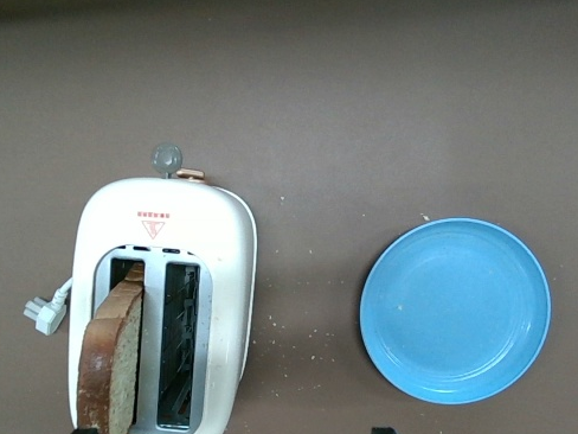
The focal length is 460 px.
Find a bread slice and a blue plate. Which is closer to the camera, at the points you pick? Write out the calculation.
Bread slice: pixel (108, 368), depth ≈ 27.1 cm
Blue plate: pixel (455, 311), depth ≈ 49.3 cm
Compare the depths: 27.1 < 49.3
Closer to the camera: bread slice
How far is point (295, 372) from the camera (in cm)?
50.9
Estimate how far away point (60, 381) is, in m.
0.51
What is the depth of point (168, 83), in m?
0.48
